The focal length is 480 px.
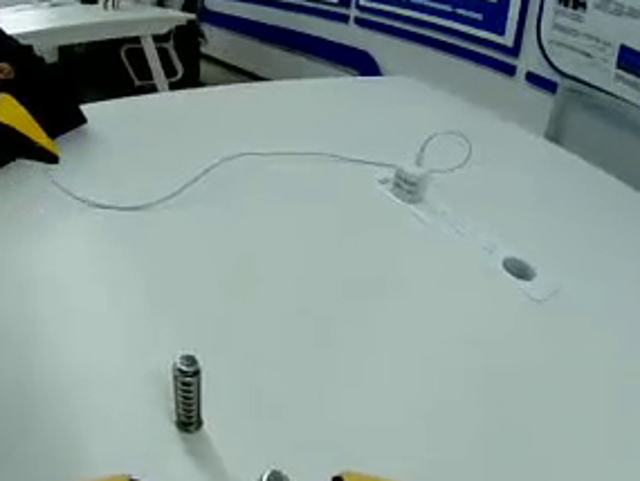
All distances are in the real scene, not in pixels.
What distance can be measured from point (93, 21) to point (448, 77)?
184.8 centimetres

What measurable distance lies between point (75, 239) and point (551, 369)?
0.45 metres

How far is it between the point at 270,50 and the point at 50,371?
3.79 metres

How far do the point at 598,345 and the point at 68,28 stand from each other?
7.299ft

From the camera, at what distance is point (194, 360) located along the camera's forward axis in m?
0.24

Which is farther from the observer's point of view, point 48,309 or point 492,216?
point 492,216

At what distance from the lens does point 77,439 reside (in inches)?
9.49

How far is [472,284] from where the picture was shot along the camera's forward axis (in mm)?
449

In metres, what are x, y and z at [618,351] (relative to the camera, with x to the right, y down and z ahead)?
(0.301, 0.103, 0.393)

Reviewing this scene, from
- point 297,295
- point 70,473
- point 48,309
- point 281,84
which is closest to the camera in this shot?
point 70,473

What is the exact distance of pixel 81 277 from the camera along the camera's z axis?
0.37 m

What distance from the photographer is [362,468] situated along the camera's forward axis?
0.27 metres

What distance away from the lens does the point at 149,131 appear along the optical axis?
669mm

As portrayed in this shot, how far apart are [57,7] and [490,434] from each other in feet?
11.40

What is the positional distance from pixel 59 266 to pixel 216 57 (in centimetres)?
454.1

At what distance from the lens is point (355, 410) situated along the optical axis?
0.30 meters

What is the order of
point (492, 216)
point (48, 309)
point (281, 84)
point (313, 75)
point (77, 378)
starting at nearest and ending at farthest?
point (77, 378)
point (48, 309)
point (492, 216)
point (281, 84)
point (313, 75)

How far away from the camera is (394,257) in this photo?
469mm

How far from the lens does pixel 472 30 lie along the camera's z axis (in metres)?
2.22

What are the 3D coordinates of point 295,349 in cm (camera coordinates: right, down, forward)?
(-1.7, 8.0, 34.2)

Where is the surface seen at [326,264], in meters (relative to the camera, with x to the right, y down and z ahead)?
(0.006, 0.022, 0.440)

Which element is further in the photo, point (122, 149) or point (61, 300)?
point (122, 149)
